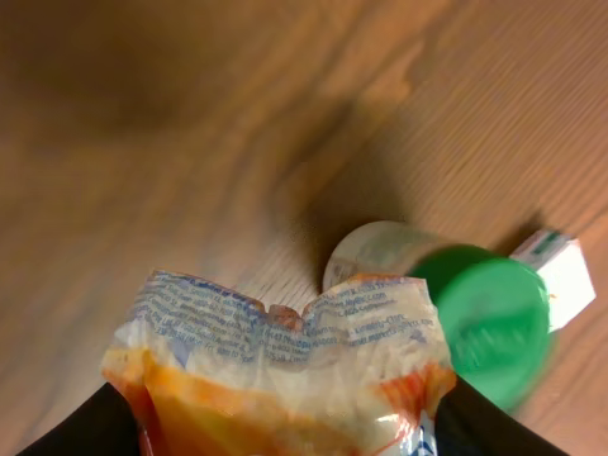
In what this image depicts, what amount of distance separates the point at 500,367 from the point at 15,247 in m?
0.207

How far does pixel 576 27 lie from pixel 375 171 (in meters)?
0.165

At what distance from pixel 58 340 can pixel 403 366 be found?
173 millimetres

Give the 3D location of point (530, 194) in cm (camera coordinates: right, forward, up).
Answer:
(14.6, 27.7, 2.2)

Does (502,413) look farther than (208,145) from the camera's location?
No

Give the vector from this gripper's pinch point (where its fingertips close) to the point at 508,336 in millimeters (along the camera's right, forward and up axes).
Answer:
(86, 70, -8)

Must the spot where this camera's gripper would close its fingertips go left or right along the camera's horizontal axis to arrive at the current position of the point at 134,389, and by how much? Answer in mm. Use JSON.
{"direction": "left", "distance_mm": 22}

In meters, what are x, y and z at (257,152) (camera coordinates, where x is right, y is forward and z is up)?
(-0.023, 0.203, 0.038)

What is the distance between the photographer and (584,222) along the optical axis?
30.2 centimetres

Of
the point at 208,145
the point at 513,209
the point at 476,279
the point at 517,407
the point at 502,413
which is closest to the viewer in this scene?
the point at 502,413

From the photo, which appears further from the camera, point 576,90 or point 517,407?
point 517,407

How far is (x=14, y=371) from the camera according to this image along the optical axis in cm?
17.7

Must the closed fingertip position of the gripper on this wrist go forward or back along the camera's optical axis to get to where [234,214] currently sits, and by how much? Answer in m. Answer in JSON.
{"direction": "forward", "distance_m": 0.110}

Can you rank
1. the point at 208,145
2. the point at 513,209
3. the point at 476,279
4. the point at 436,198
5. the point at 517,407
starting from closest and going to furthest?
the point at 476,279, the point at 208,145, the point at 436,198, the point at 513,209, the point at 517,407

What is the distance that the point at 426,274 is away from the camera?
0.165 meters

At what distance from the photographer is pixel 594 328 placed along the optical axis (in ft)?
1.074

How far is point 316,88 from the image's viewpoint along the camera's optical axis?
0.209m

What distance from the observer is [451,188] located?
0.252 metres

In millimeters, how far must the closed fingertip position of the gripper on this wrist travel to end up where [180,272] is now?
118

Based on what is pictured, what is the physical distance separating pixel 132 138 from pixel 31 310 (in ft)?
0.297

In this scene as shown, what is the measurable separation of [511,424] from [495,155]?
0.228m

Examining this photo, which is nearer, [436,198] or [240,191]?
[240,191]

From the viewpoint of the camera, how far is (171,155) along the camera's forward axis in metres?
0.188

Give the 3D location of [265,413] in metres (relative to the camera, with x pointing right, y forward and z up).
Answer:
(-0.007, 0.070, -0.032)

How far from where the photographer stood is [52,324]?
0.180 metres

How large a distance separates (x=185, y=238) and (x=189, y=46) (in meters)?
0.089

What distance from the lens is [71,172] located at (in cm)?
17.2
